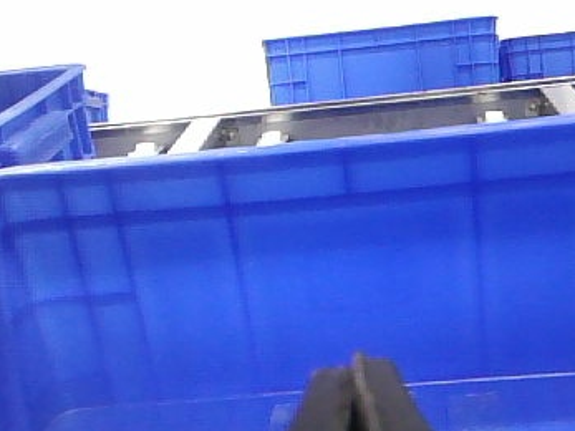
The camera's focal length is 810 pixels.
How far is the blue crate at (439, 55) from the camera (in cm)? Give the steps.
Real size ≈ 41.3 cm
Opposite edges: (268, 74), (496, 49)
Size in pixels = √((496 − 268)² + (74 − 49)²) = 229 px
Depth = focal length × real size ÷ size in pixels = 810 × 41.3 ÷ 229 = 146.1 cm
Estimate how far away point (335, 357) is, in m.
0.493
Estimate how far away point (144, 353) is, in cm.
49.7
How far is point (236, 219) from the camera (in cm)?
46.1
